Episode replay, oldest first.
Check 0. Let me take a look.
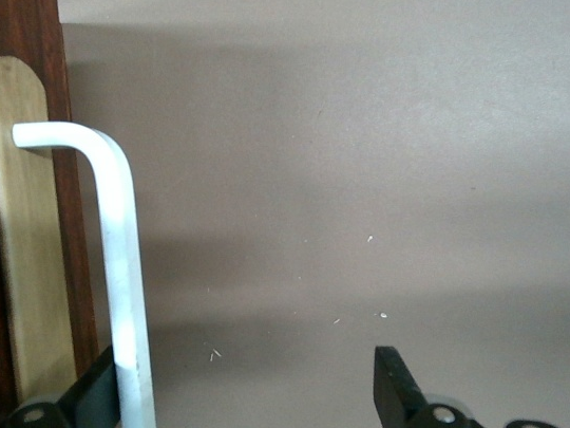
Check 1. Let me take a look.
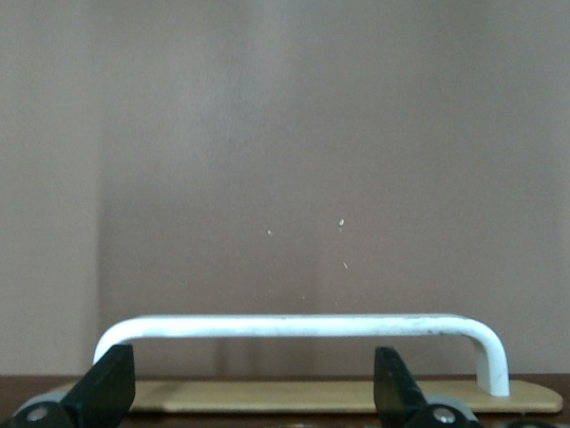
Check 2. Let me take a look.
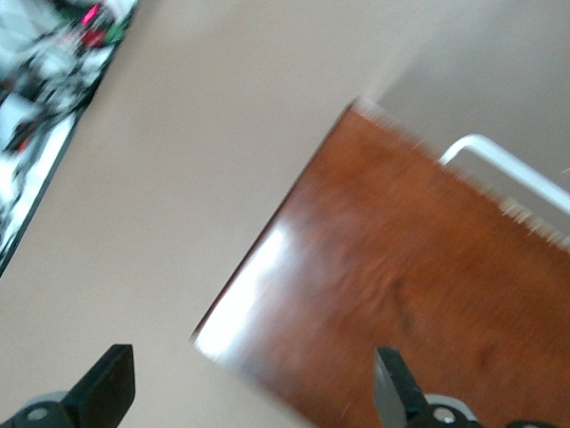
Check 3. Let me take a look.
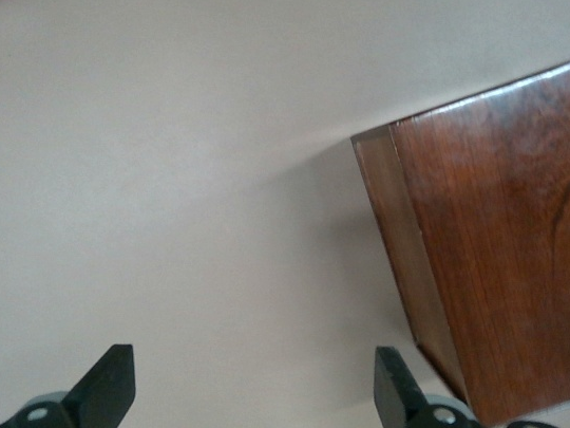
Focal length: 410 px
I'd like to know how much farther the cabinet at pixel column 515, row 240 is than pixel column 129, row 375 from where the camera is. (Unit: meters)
0.264
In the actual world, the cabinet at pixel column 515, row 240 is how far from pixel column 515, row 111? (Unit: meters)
0.128
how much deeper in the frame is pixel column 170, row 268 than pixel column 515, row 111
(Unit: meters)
0.233
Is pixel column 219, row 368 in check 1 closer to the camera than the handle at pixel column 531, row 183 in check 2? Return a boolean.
True
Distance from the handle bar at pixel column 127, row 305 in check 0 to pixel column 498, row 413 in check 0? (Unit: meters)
0.280
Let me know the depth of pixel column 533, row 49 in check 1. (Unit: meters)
0.311
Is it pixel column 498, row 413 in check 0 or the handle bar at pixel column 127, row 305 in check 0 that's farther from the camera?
pixel column 498, row 413 in check 0
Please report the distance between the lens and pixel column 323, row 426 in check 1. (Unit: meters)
0.148
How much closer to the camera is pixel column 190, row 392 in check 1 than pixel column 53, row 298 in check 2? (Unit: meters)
0.505
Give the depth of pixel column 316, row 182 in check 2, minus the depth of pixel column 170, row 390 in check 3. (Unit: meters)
-0.319
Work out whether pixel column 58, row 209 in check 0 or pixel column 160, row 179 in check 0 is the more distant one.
pixel column 160, row 179 in check 0
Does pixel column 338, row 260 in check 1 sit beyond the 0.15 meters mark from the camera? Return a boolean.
True
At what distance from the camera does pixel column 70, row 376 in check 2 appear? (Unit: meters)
0.692
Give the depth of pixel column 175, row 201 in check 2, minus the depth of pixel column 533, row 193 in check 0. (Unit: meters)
0.326
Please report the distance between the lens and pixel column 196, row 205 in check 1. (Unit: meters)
0.314
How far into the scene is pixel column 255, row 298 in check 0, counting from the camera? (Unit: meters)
0.285
